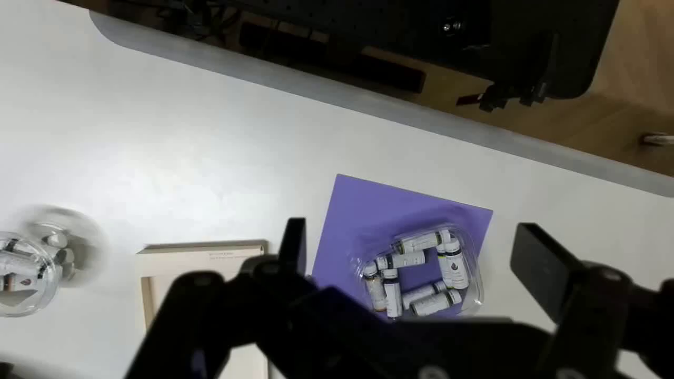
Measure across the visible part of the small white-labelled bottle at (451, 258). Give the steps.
Real size ≈ 9.5 cm
Opposite edges: (444, 229), (458, 288)
Size in the image = √((458 - 444)² + (288 - 229)²) = 61 px
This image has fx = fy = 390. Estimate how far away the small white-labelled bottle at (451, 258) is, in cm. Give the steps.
Distance = focal length · real size / size in the image = 390 · 9.5 / 61 = 60.7 cm
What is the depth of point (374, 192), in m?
0.598
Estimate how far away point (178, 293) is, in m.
0.102
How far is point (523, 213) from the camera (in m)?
0.628
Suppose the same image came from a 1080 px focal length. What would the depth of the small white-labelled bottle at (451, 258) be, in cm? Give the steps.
Distance = focal length · real size / size in the image = 1080 · 9.5 / 61 = 168.2 cm
